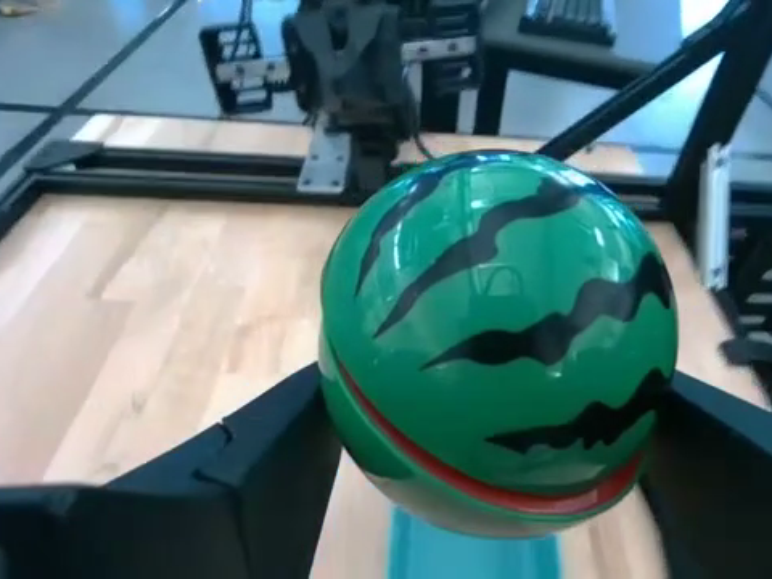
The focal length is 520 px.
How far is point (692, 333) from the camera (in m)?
0.501
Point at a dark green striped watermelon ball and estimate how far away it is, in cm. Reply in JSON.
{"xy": [500, 327], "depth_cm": 7.1}
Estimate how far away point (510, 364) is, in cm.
7.1
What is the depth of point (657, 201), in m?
0.635
